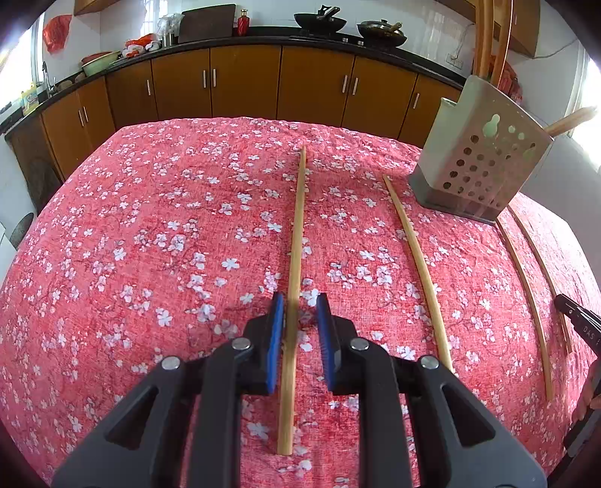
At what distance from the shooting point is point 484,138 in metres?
0.137

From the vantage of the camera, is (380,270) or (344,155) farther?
(344,155)

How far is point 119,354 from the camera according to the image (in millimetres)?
92

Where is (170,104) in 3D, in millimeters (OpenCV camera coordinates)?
(-762, -832, 1018)

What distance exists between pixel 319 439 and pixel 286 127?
1.062 ft

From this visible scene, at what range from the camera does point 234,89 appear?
1012mm

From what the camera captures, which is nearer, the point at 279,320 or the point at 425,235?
the point at 279,320

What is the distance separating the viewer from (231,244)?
6.02 inches

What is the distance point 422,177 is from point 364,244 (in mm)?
114

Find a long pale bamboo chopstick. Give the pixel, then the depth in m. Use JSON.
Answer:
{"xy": [295, 263], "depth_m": 0.148}

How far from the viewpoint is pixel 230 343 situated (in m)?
0.076

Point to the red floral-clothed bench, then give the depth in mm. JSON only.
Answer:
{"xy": [150, 244], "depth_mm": 143}

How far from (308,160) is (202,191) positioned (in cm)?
11.3

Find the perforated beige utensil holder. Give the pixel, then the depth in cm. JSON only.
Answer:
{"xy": [481, 169], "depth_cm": 16.4}

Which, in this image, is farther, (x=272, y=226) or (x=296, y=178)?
(x=296, y=178)

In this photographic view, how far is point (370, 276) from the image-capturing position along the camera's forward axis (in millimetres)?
149

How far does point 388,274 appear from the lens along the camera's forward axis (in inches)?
5.97

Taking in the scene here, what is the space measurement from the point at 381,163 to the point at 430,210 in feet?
0.278

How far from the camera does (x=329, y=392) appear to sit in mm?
101

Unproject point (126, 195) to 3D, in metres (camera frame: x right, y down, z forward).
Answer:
(-0.167, -0.048, 0.173)
